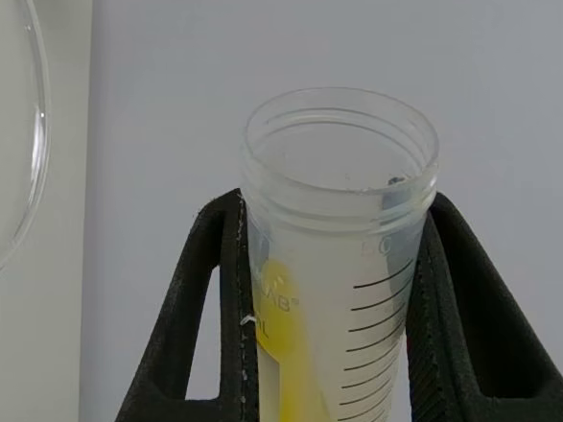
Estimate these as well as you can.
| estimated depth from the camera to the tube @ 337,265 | 0.089 meters |
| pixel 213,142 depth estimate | 0.386 meters |
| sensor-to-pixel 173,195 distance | 0.383 meters |
